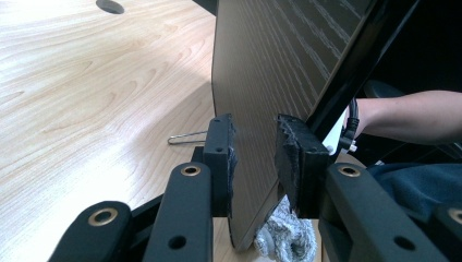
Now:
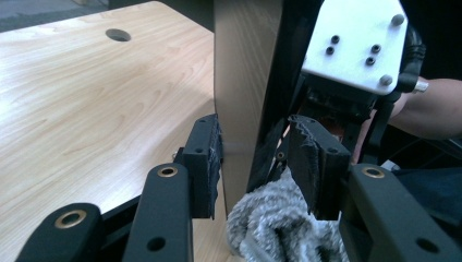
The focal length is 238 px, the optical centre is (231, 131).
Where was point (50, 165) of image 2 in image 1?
[27, 143]
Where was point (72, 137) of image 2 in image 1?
[54, 113]
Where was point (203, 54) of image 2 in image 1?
[202, 35]
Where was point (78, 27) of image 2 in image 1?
out of view
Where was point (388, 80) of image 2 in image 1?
moved
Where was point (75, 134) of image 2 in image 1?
[58, 111]
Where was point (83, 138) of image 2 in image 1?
[67, 115]
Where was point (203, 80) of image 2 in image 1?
[201, 62]
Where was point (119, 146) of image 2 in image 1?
[108, 127]
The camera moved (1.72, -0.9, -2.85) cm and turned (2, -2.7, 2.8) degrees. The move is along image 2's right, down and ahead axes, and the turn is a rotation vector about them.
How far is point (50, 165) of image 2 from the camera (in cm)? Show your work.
In image 1: (27, 143)
Lens distortion: small
Corrected for the turn = (27, 143) rotated by (-2, 2.7, -2.8) degrees = (46, 160)
Parallax in y = 160 - 165 = -5 px, too small to triangulate
Estimated depth ≈ 27.2 cm
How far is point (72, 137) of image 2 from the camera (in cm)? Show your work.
In image 1: (54, 113)
Lens distortion: small
Corrected for the turn = (54, 113) rotated by (-2, 2.7, -2.8) degrees = (71, 130)
Parallax in y = 130 - 137 = -7 px, too small to triangulate
Estimated depth ≈ 30.5 cm
